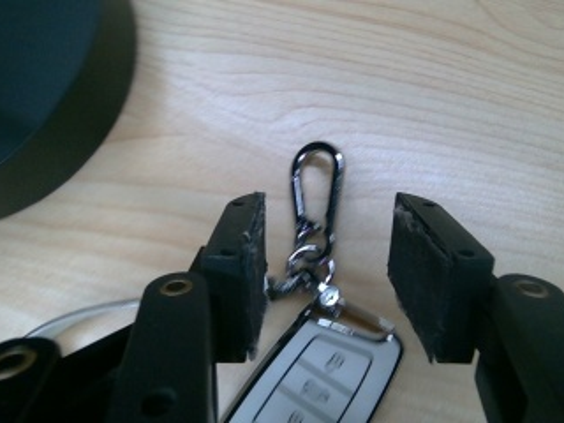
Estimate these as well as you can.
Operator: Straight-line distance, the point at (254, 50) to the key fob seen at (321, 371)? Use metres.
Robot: The distance separating the point at (254, 50) and the key fob seen at (321, 371) is roughly 0.13 m.
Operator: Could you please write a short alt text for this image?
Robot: A robot gripper's two black jaws are open on either side of a key fob with a metal clip.
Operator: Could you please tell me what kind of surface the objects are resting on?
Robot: A light wood-grain surface
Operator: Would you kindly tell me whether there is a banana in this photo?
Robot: No, there is no banana in view.
